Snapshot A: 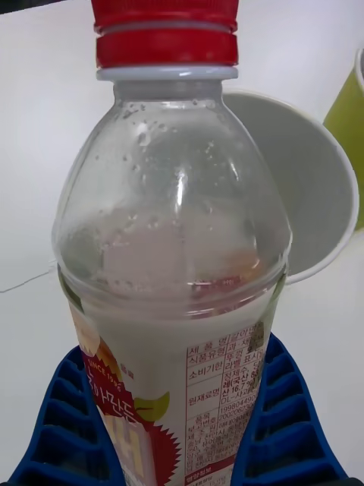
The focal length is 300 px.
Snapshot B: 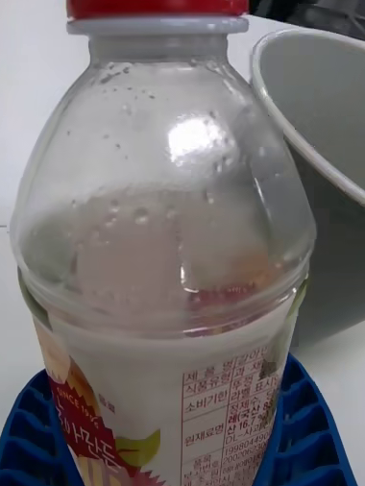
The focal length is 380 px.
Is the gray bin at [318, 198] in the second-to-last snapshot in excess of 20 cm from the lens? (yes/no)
Yes
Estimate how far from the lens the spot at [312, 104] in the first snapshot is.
Around 60.8 cm.
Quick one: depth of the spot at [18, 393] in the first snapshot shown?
About 38.6 cm from the camera.
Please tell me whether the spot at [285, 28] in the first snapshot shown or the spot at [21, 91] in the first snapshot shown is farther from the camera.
Farther: the spot at [285, 28] in the first snapshot shown
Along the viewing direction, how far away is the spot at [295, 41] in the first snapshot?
I'd say 67.8 cm.
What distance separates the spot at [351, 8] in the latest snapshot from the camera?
I'd estimate 247.3 cm.
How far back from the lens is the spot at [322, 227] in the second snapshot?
Maybe 19.7 cm.
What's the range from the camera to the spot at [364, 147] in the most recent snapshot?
It's 34.5 cm away.
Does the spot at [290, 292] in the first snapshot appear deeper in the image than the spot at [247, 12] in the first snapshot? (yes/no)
No
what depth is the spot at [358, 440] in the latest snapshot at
Estimated at 34.7 cm.
